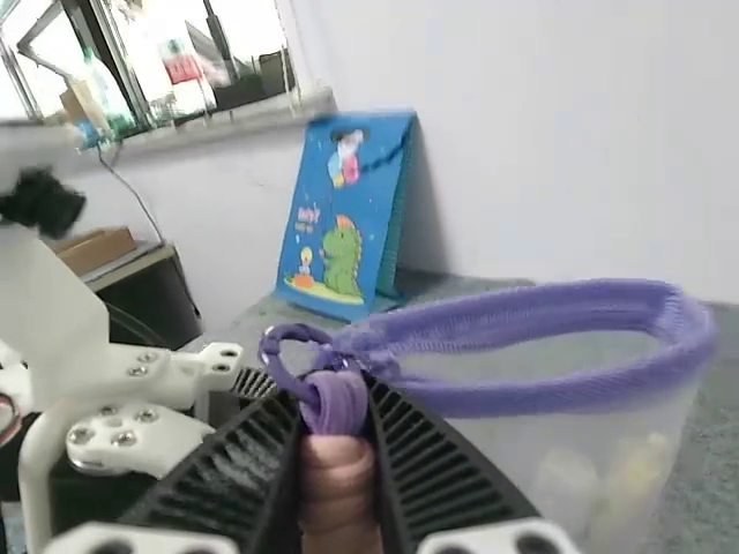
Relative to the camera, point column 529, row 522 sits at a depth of 3.0 inches.
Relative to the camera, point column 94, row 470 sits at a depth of 4.7 inches.
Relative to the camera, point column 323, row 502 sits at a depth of 3.9 inches.
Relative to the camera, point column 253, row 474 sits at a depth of 3.4 inches.
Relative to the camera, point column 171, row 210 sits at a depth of 44.9 inches.
